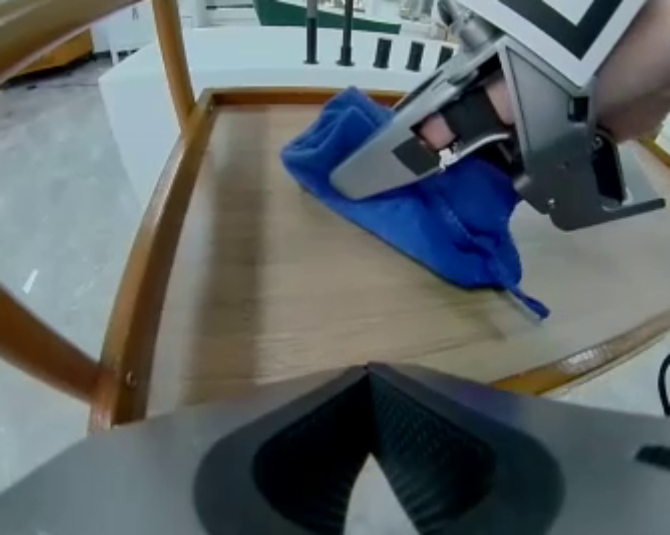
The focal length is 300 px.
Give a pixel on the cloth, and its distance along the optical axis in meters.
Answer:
(408, 205), 0.163 meters

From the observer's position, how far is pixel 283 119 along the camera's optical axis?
257 mm

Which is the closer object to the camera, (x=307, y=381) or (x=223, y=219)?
(x=307, y=381)

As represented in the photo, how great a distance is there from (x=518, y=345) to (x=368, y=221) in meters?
0.11

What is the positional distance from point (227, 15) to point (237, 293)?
155.38 inches

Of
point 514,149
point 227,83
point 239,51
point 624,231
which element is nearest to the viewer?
point 514,149

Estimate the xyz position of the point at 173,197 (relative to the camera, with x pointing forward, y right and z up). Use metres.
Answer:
(0.177, -0.102, 0.041)

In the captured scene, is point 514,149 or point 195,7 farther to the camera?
point 195,7

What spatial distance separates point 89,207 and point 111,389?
145.1cm

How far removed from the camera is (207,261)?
165 mm

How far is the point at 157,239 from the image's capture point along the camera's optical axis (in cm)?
15.6

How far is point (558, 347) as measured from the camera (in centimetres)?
14.1

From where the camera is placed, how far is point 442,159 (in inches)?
5.12

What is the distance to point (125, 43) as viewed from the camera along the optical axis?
230.6 cm

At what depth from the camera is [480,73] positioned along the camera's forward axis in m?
0.09

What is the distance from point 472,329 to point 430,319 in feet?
0.08

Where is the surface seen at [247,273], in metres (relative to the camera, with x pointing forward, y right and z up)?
(0.163, -0.047, -0.004)

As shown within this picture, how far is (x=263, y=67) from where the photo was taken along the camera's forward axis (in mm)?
684
